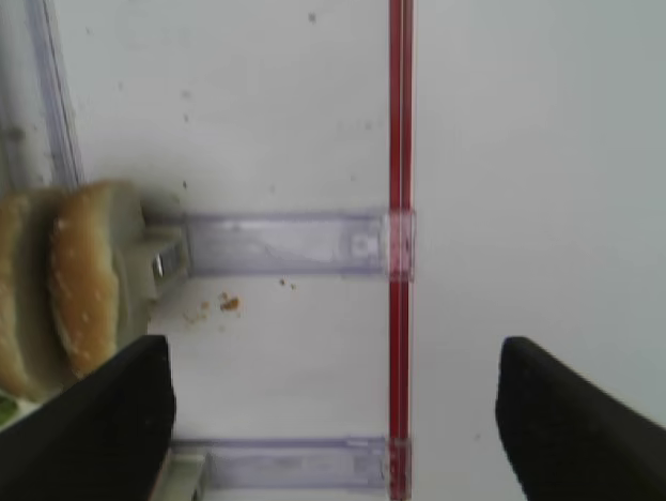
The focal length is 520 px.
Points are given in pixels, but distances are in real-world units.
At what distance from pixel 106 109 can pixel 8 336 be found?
0.119m

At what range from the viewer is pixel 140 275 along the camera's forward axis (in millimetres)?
223

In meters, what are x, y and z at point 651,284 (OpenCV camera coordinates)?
(0.159, 0.017, 0.263)

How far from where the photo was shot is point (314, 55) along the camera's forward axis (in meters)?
0.234

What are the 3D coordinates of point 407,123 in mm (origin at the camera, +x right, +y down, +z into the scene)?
(35, -59, 242)

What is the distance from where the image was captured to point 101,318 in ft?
0.627

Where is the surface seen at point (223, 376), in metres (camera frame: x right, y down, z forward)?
(-0.061, 0.070, 0.294)

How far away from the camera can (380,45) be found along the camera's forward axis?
0.231 meters

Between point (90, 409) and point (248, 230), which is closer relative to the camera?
point (90, 409)

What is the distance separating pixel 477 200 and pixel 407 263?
46 mm

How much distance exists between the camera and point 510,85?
0.234m

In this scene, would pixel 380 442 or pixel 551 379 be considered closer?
pixel 551 379

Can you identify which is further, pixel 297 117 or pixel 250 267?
pixel 250 267

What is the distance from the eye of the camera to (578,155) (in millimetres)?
243

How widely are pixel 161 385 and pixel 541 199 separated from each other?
0.660 ft

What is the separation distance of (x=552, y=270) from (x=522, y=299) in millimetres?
21

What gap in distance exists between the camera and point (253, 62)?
23.7 cm

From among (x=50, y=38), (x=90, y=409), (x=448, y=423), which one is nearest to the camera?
(x=90, y=409)

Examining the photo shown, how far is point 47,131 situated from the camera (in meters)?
0.252

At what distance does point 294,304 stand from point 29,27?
0.180 metres

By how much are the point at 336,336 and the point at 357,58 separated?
142 millimetres

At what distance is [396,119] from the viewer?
0.242 metres

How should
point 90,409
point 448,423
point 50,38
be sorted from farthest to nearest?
point 448,423, point 50,38, point 90,409
